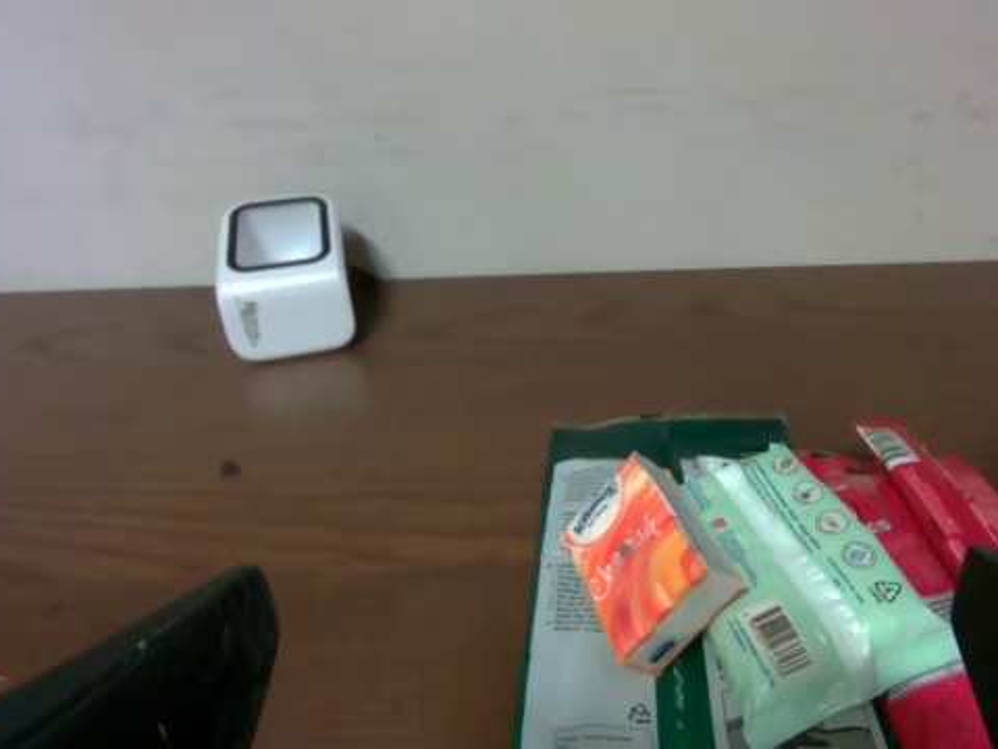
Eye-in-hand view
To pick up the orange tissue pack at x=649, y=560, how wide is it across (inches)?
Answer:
approx. 2.1 inches
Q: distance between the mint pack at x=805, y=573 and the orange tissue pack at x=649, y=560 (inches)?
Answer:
approx. 2.4 inches
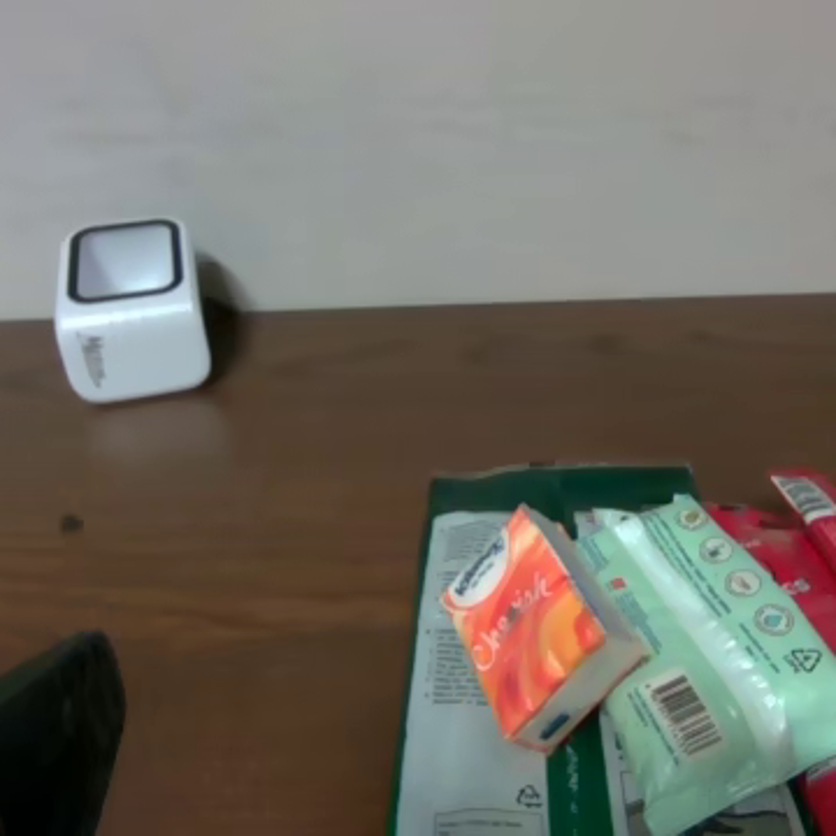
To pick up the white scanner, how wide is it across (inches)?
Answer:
approx. 3.4 inches
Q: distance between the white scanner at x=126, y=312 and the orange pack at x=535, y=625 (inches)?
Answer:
approx. 13.6 inches
